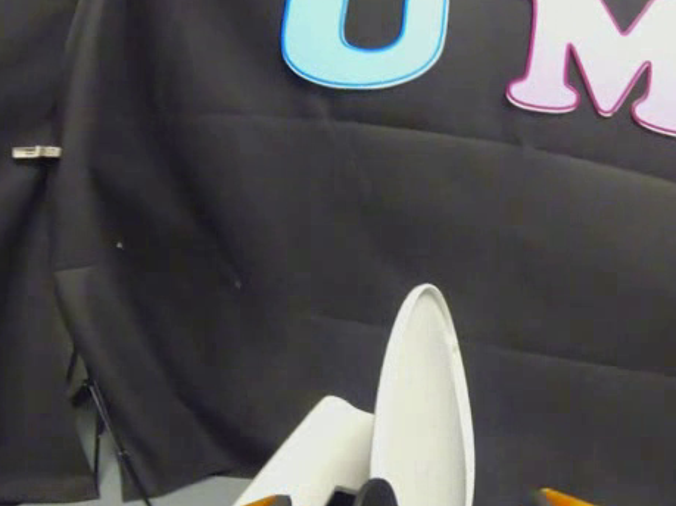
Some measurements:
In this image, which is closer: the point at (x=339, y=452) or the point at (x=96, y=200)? The point at (x=339, y=452).
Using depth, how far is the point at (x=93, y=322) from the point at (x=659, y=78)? 143.2 cm.
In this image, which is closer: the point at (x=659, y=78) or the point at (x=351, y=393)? The point at (x=659, y=78).
